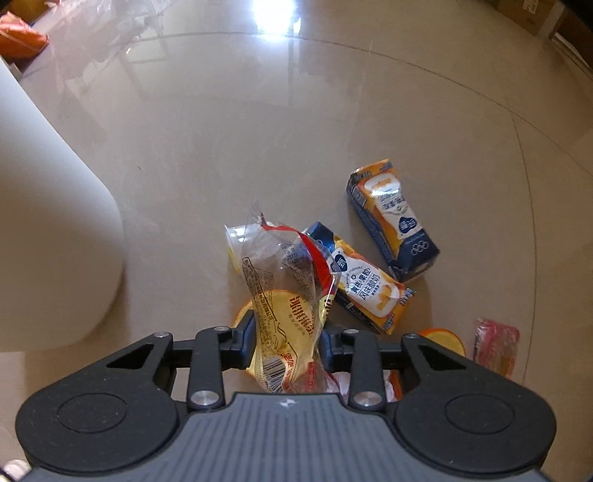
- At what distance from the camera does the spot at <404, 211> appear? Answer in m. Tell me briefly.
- Measured from the camera, the spot at <404, 211> is 0.224 m away.
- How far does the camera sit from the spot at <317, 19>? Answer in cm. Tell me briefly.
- Seen from the camera, the spot at <317, 19> lies at a depth of 38.4 cm.
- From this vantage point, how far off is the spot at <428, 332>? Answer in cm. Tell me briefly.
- Along the camera's viewing axis, the spot at <428, 332> is 21.4 cm out.
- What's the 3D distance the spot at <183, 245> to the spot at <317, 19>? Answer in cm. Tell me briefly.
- Between the spot at <183, 245> and the spot at <317, 19>, the distance is 48.4 cm.
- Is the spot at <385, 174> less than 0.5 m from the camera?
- yes
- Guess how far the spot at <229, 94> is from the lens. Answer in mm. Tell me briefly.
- The camera sees the spot at <229, 94> at a depth of 325 mm.
